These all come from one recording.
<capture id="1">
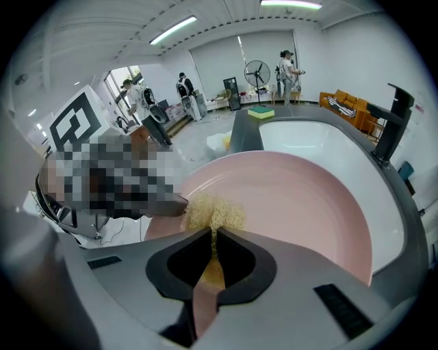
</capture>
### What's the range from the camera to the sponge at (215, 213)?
0.11 m.

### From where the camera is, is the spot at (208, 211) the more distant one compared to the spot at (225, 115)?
No.

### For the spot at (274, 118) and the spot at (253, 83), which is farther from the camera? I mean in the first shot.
The spot at (253, 83).

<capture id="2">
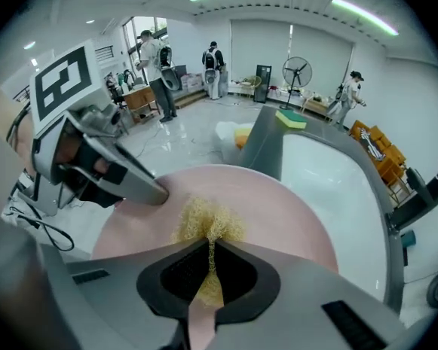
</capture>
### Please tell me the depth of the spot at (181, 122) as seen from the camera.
2.00 m.

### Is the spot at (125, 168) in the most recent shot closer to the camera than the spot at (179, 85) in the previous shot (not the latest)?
Yes.

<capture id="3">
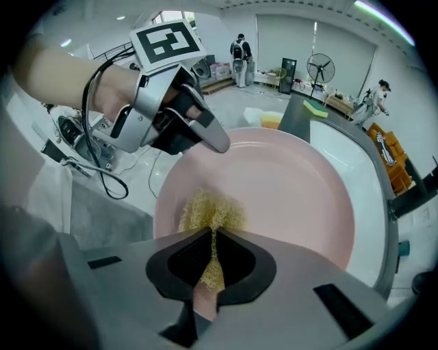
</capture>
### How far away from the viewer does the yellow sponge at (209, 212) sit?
0.11 m.

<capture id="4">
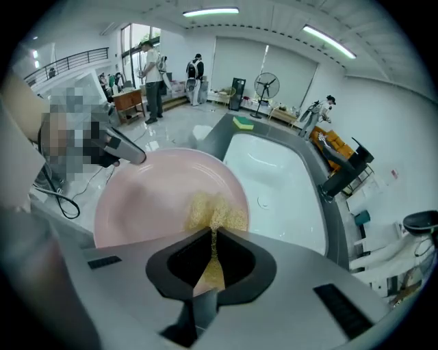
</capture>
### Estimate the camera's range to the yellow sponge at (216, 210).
0.11 m.

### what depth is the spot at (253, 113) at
3.09 m.

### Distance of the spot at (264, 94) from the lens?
2.46 m.

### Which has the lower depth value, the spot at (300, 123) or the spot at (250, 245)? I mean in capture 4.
The spot at (250, 245).

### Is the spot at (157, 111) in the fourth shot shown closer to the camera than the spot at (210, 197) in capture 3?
No.

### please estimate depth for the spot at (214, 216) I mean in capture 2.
0.12 m.

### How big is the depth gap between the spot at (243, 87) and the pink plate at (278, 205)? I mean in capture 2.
2.78 m.

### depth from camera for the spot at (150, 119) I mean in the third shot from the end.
2.29 m.

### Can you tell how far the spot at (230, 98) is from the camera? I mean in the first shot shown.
2.73 m.

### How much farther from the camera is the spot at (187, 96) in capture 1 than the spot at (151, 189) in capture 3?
1.45 m.

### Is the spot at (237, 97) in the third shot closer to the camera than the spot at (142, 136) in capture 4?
No.

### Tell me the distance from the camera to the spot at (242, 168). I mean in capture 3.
0.16 m.

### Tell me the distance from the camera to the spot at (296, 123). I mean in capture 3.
0.22 m.

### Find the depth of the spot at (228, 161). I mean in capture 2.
1.15 m.

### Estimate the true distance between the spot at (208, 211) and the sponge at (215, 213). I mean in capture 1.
0.01 m.

